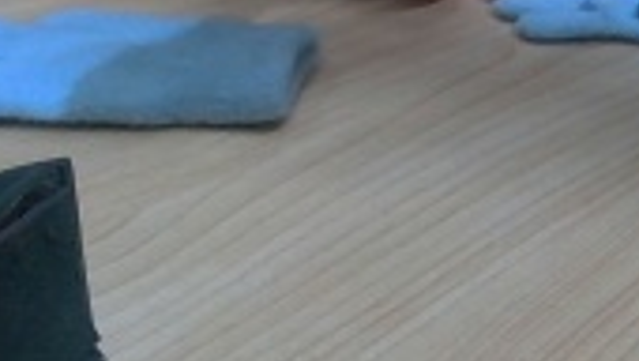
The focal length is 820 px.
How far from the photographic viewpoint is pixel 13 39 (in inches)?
11.73

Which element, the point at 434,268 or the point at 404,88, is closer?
the point at 434,268

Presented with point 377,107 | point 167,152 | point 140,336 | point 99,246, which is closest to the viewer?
point 140,336

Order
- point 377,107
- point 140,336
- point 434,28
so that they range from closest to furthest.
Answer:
point 140,336 < point 377,107 < point 434,28

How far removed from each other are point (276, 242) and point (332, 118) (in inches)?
2.54

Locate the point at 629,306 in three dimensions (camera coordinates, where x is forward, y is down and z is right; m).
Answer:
(0.189, 0.030, 0.074)

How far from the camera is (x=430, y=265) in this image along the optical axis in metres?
0.202

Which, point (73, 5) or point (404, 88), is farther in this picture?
point (73, 5)

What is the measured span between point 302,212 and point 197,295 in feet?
0.129

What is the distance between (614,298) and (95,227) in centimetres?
13.1

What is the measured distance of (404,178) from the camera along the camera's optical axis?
0.234m

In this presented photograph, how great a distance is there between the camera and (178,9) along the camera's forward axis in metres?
0.335

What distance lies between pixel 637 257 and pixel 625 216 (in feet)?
0.058

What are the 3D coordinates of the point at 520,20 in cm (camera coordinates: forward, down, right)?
(31.6, -6.3, 8.0)

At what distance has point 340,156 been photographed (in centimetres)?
24.4

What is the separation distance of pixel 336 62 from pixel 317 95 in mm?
27

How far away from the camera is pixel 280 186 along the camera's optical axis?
23.2 centimetres

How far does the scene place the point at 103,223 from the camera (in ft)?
0.715

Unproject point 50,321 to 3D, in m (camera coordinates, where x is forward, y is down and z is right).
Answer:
(0.084, 0.014, -0.026)

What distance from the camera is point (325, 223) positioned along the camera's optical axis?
218 mm

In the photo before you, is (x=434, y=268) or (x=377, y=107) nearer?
(x=434, y=268)

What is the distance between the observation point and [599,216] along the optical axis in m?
0.218
